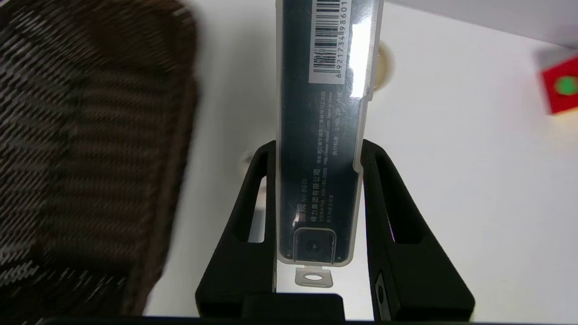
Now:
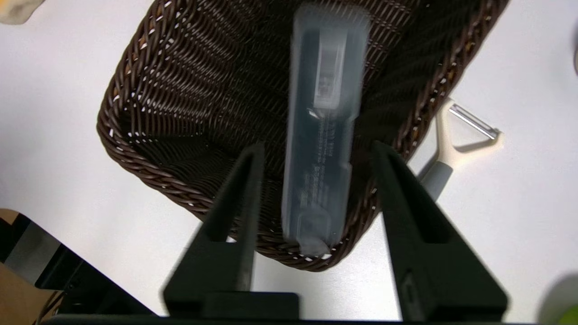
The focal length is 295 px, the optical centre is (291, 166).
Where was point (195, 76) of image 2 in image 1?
[6, 212]
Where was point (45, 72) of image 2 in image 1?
out of view
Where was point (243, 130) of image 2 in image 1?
[80, 237]
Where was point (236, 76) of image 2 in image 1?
[59, 193]
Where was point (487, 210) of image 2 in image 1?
hidden
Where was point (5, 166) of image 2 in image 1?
out of view
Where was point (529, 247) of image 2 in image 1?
[362, 242]
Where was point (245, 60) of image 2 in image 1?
[64, 176]
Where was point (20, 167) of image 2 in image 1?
out of view
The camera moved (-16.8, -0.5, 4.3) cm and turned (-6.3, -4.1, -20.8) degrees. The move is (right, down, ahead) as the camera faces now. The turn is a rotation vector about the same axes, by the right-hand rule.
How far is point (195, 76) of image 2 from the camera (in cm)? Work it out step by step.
Same point in image 1: (6, 212)
Lens distortion: small
With the camera's turn undone = (6, 212) rotated by (6.3, 4.1, 20.8) degrees = (50, 84)
Parallax in x = 50 - 195 = -145 px
Pixels from centre = 50 - 291 = -241 px
Depth = (focal length × move right - pixels from centre × move ahead) / parallax = (295 × (-16.8) - (-241) × 4.3) / (-145) = (-4956 - (-1036.3)) / (-145) = -3919.7 / (-145) = 27.0 cm
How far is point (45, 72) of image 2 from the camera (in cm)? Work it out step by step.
Same point in image 1: out of view, so can't triangulate
Estimated depth ≈ 31.1 cm
